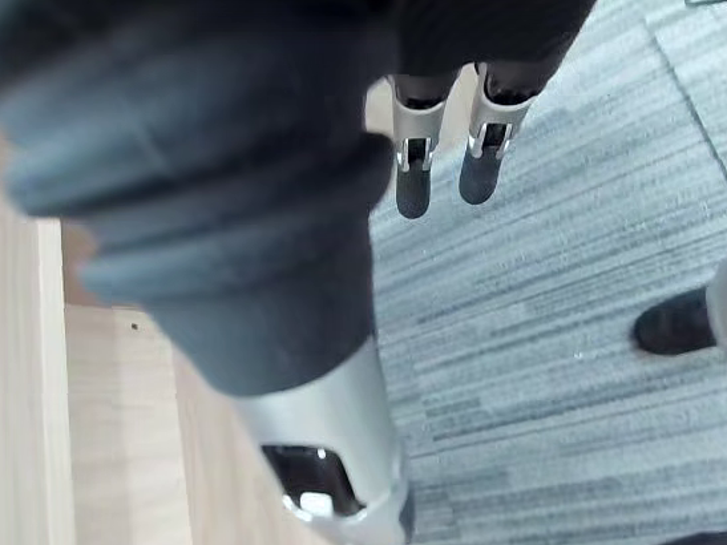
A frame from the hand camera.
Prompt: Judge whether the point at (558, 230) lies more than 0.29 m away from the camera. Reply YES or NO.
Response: YES.

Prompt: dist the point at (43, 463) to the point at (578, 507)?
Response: 0.567 m.

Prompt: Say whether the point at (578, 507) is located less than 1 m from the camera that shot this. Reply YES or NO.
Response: YES.

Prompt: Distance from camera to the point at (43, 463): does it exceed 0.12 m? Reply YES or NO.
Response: YES.

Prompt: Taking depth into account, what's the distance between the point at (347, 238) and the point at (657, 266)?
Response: 0.580 m.

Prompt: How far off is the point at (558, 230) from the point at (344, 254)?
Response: 0.578 m.

